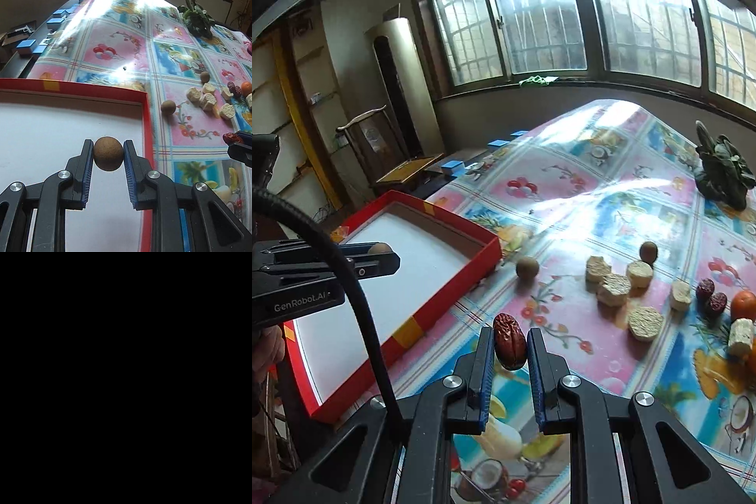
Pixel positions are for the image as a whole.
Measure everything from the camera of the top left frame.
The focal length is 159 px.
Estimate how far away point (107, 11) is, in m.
0.351
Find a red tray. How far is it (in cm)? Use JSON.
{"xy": [68, 86], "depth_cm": 21.9}
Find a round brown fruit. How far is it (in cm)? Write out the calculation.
Pixel: (108, 153)
Edges: (109, 136), (109, 171)
Size in the image = 171 − 136 = 35 px
True size ≈ 2.6 cm
Depth = focal length × true size ÷ size in the image = 159 × 2.6 ÷ 35 = 11.8 cm
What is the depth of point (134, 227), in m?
0.133
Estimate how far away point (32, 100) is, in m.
0.225
